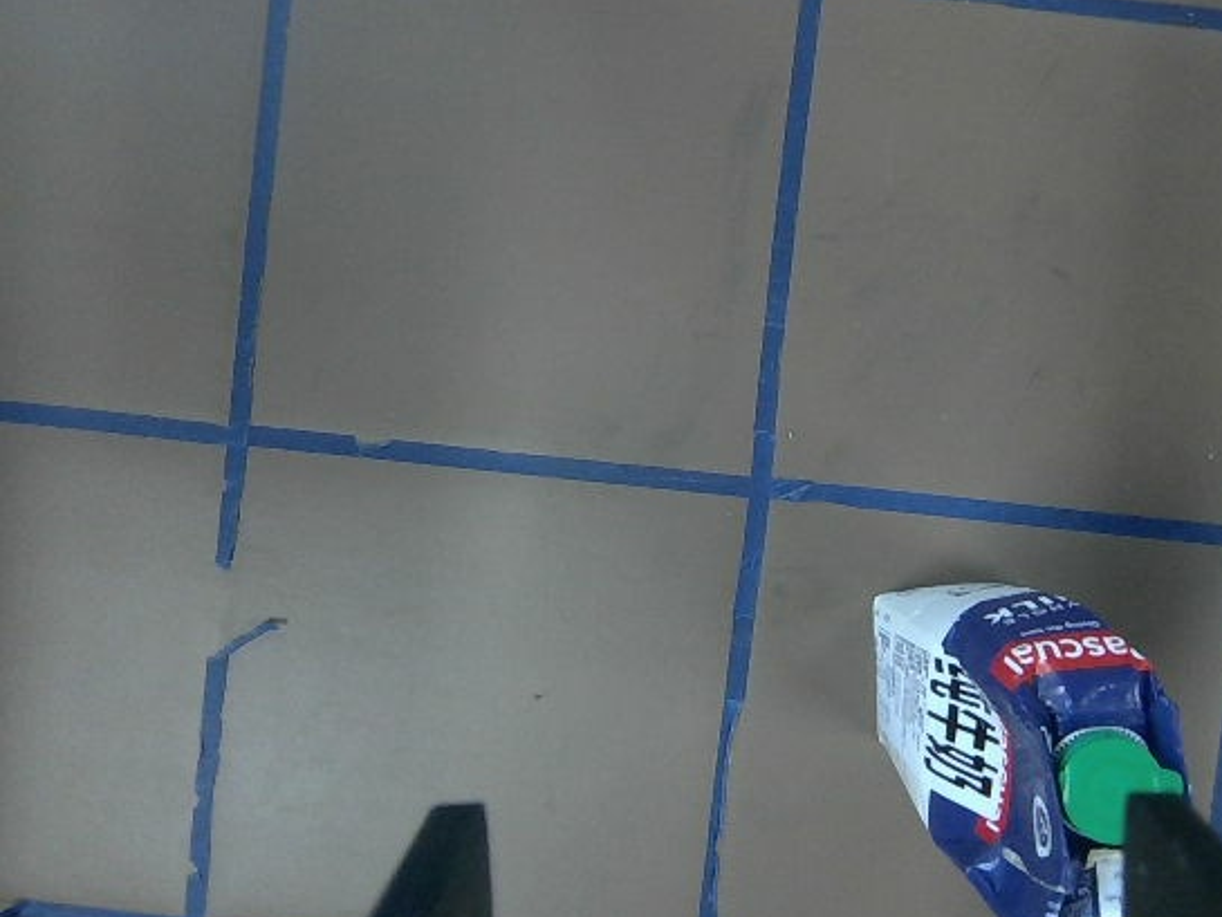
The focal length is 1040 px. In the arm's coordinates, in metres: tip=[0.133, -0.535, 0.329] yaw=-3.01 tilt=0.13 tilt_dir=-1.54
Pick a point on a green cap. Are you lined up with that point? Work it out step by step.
Green cap: at (1108, 763)
Spot straight below the gripper: (742, 580)
Offset right in the image ≈ 0.103 m
Offset up in the image ≈ -0.037 m
Image right, in the arm's axes = (cos(yaw), sin(yaw)) = (cos(-3.01), sin(-3.01)) = (-0.991, -0.131)
Image up, in the arm's axes = (-sin(yaw), cos(yaw)) = (0.131, -0.991)
Move = offset right × image right + offset up × image up = 0.103 × (-0.991, -0.131) + (-0.037) × (0.131, -0.991) = (-0.107, 0.023) m
Goal = tip + move = (0.133, -0.535) + (-0.107, 0.023) = (0.026, -0.512) m
Distance to move = √((-0.107)² + 0.023²) = 0.109 m
Lined up (within 0.02 m)? 0.109 ≥ 0.02, so no
